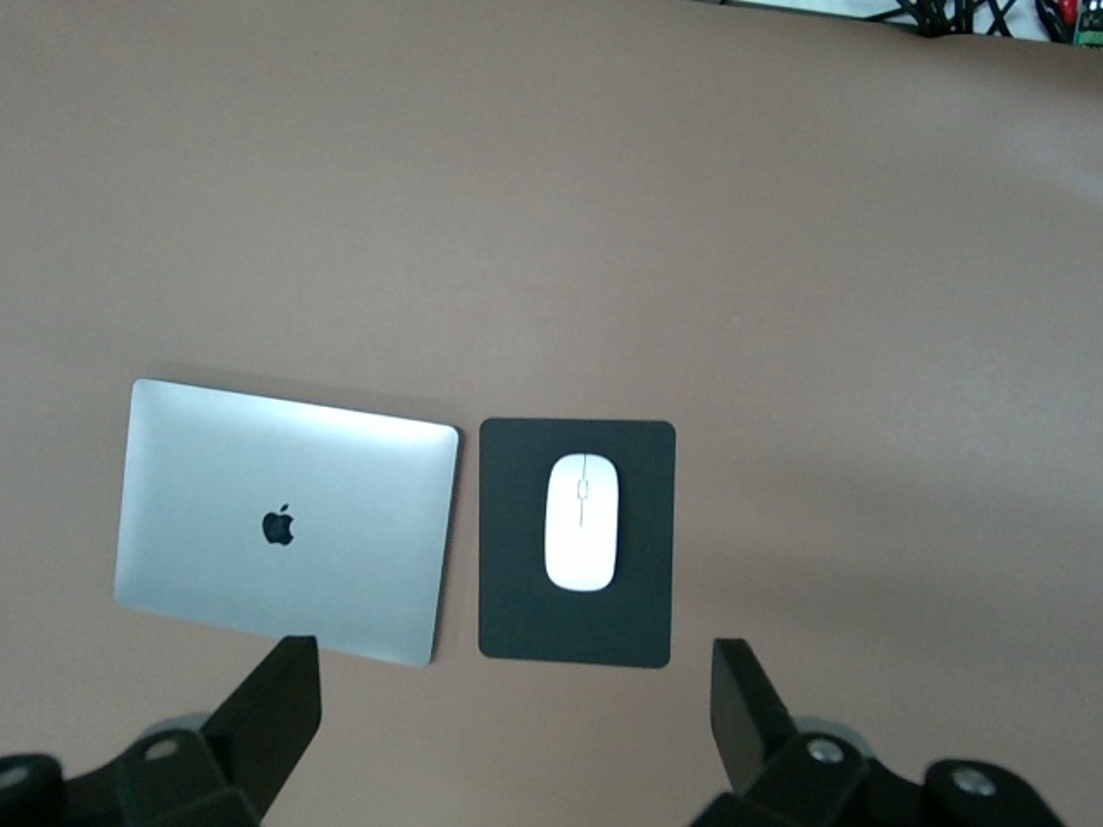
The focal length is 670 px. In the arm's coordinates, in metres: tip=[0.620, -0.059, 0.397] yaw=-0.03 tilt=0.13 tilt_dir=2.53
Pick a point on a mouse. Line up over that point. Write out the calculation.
Mouse: at (583, 486)
Going straight down, the gripper lands at: (598, 490)
Gap right in the image ~ -0.012 m
Gap up in the image ~ 0.003 m
Image right, in the arm's axes = (cos(yaw), sin(yaw)) = (cos(-0.03), sin(-0.03)) = (1.000, -0.030)
Image up, in the arm's axes = (-sin(yaw), cos(yaw)) = (0.030, 1.000)
Move = gap right * image right + gap up * image up = -0.012 * (1.000, -0.030) + 0.003 * (0.030, 1.000) = (-0.012, 0.003) m
New position = tip + move = (0.620, -0.059) + (-0.012, 0.003) = (0.608, -0.056) m
Length of the move = sqrt((-0.012)**2 + 0.003**2) = 0.012 m
Already lined up (within 0.02 m)? 0.012 < 0.02, so yes
